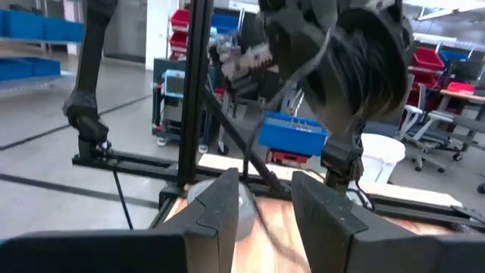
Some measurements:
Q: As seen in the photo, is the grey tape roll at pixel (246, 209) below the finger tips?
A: yes
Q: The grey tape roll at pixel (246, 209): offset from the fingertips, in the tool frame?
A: left: 6 mm; down: 222 mm; forward: 275 mm
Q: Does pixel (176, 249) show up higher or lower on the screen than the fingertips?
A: lower
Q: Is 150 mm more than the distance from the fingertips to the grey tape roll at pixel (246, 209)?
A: no
